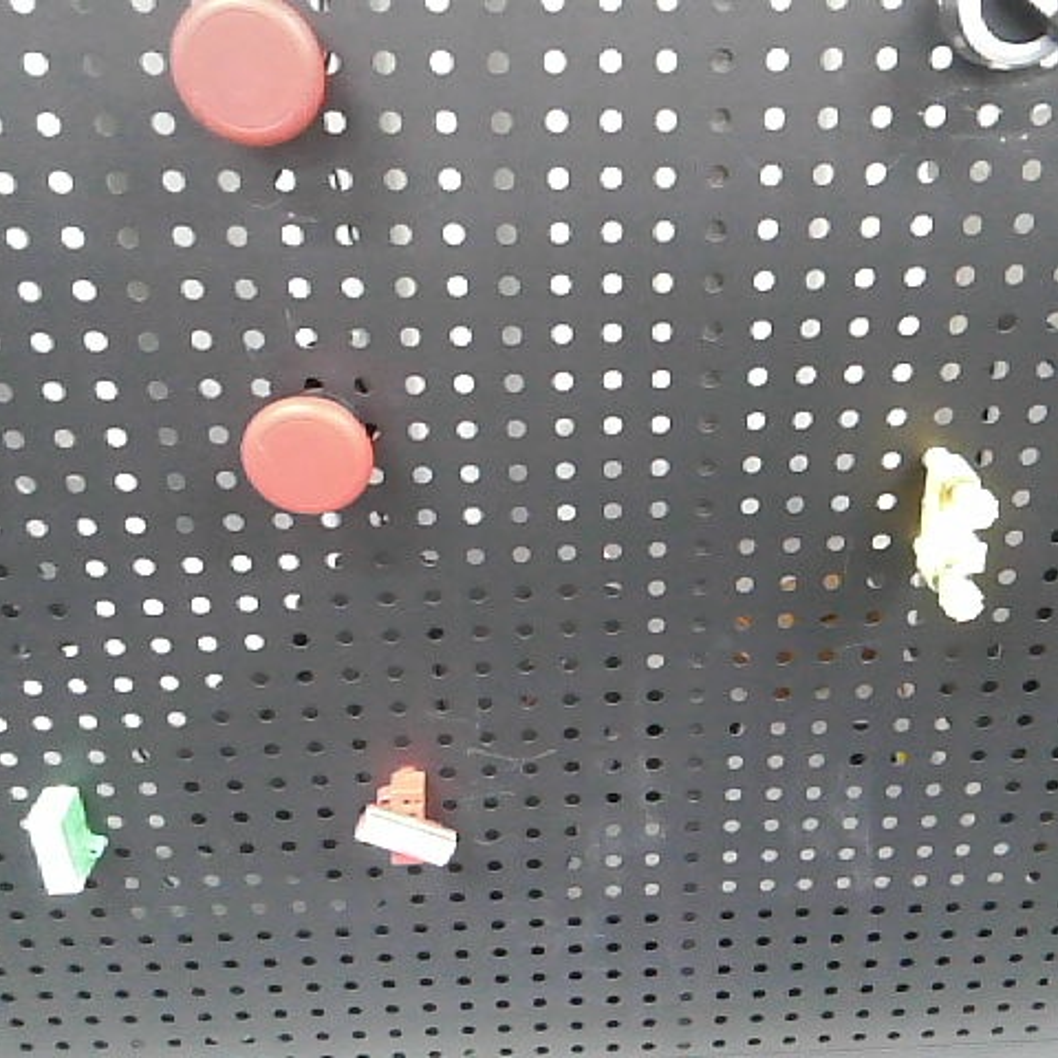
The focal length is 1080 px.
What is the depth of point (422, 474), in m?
0.359
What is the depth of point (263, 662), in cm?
38.7
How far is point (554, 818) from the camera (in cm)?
42.9
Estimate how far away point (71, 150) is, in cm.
31.0
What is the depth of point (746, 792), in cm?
42.7
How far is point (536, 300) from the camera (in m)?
0.337
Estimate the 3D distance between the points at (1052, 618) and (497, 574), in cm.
20.6
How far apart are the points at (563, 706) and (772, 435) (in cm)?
12.9
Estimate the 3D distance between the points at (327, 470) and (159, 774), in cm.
15.9
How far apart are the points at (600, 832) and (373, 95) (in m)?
0.281
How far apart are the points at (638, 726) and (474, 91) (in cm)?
22.9
